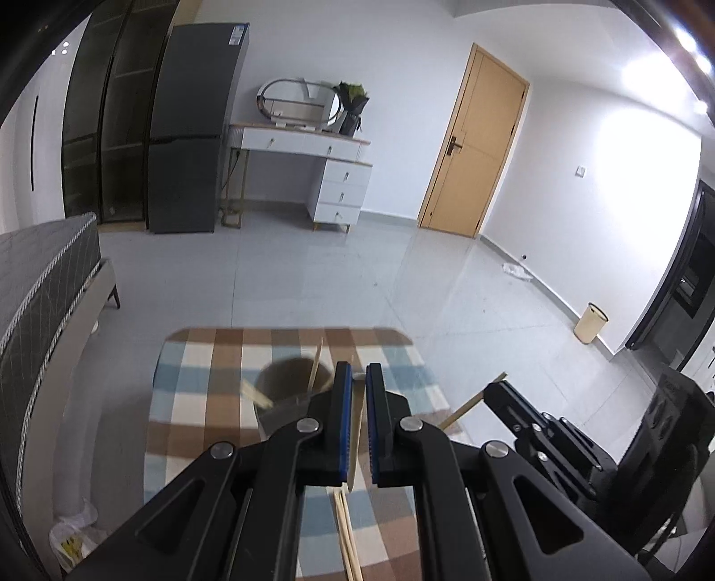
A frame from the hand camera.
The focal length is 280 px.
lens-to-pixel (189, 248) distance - 141 cm.
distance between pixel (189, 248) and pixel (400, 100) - 201 cm.
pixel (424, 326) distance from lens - 138 cm.
